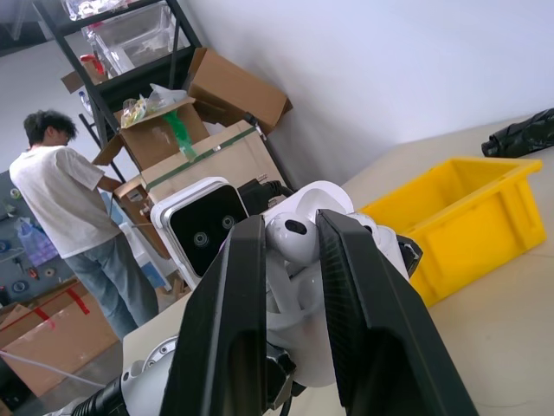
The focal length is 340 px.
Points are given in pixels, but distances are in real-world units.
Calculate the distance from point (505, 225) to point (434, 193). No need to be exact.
118 mm
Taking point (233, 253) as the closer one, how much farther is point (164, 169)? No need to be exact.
996 mm
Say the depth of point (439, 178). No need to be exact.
425 mm
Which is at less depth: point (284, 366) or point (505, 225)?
point (284, 366)
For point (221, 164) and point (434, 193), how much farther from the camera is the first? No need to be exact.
715 mm
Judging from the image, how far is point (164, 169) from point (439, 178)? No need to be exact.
849 mm
